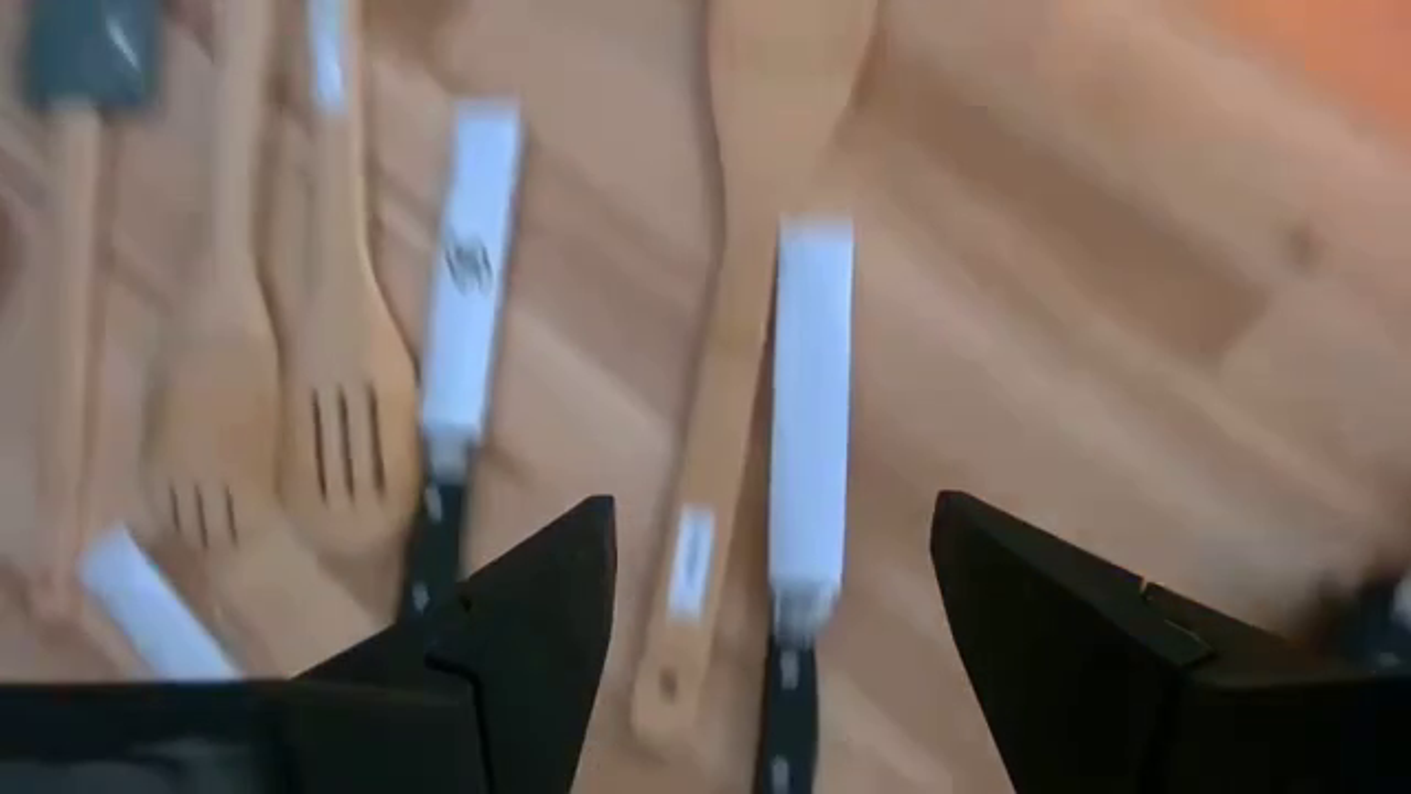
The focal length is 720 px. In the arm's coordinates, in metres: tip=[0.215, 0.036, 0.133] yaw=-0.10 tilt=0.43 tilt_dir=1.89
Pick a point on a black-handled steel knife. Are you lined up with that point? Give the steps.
Black-handled steel knife: pixel (810, 420)
Going straight down, the gripper lands at: (827, 461)
Gap right in the image ≈ -0.006 m
Gap up in the image ≈ 0.014 m
Image right, in the arm's axes = (cos(yaw), sin(yaw)) = (cos(-0.10), sin(-0.10)) = (0.995, -0.100)
Image up, in the arm's axes = (-sin(yaw), cos(yaw)) = (0.100, 0.995)
Move = gap right × image right + gap up × image up = -0.006 × (0.995, -0.100) + 0.014 × (0.100, 0.995) = (-0.005, 0.015) m
Goal = tip + move = (0.215, 0.036) + (-0.005, 0.015) = (0.210, 0.051) m
Length of the move = √((-0.005)² + 0.015²) = 0.016 m
Lined up (within 0.02 m)? 0.016 < 0.02, so yes
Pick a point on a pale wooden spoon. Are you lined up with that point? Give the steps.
Pale wooden spoon: pixel (741, 287)
Going straight down, the gripper lands at: (827, 461)
Gap right in the image ≈ -0.031 m
Gap up in the image ≈ 0.063 m
Image right, in the arm's axes = (cos(yaw), sin(yaw)) = (cos(-0.10), sin(-0.10)) = (0.995, -0.100)
Image up, in the arm's axes = (-sin(yaw), cos(yaw)) = (0.100, 0.995)
Move = gap right × image right + gap up × image up = -0.031 × (0.995, -0.100) + 0.063 × (0.100, 0.995) = (-0.025, 0.066) m
Goal = tip + move = (0.215, 0.036) + (-0.025, 0.066) = (0.190, 0.102) m
Length of the move = √((-0.025)² + 0.066²) = 0.071 m
Lined up (within 0.02 m)? 0.071 ≥ 0.02, so no
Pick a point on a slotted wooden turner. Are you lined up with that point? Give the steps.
Slotted wooden turner: pixel (342, 331)
Going straight down, the gripper lands at: (827, 461)
Gap right in the image ≈ -0.187 m
Gap up in the image ≈ 0.050 m
Image right, in the arm's axes = (cos(yaw), sin(yaw)) = (cos(-0.10), sin(-0.10)) = (0.995, -0.100)
Image up, in the arm's axes = (-sin(yaw), cos(yaw)) = (0.100, 0.995)
Move = gap right × image right + gap up × image up = -0.187 × (0.995, -0.100) + 0.050 × (0.100, 0.995) = (-0.181, 0.068) m
Goal = tip + move = (0.215, 0.036) + (-0.181, 0.068) = (0.034, 0.104) m
Length of the move = √((-0.181)² + 0.068²) = 0.193 m
Lined up (within 0.02 m)? 0.193 ≥ 0.02, so no
